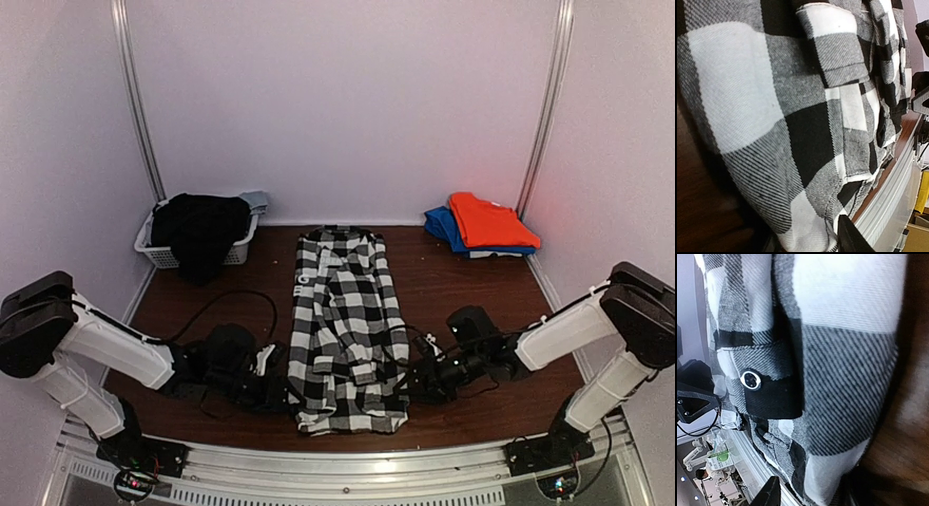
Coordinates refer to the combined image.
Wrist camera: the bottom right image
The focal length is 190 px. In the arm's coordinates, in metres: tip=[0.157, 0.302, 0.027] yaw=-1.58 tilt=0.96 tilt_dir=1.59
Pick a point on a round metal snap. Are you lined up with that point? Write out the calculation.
Round metal snap: at (750, 380)
Going straight down, the gripper lands at: (811, 486)
Error right in the image ≈ -0.034 m
Error up in the image ≈ 0.053 m
Image right, in the arm's axes = (cos(yaw), sin(yaw)) = (cos(-1.58), sin(-1.58)) = (-0.009, -1.000)
Image up, in the arm's axes = (-sin(yaw), cos(yaw)) = (1.000, -0.009)
Move = error right × image right + error up × image up = -0.034 × (-0.009, -1.000) + 0.053 × (1.000, -0.009) = (0.053, 0.034) m
New position = tip + move = (0.157, 0.302) + (0.053, 0.034) = (0.210, 0.336) m
Length of the move = √(0.053² + 0.034²) = 0.063 m
Lined up (within 0.02 m)? 0.063 ≥ 0.02, so no
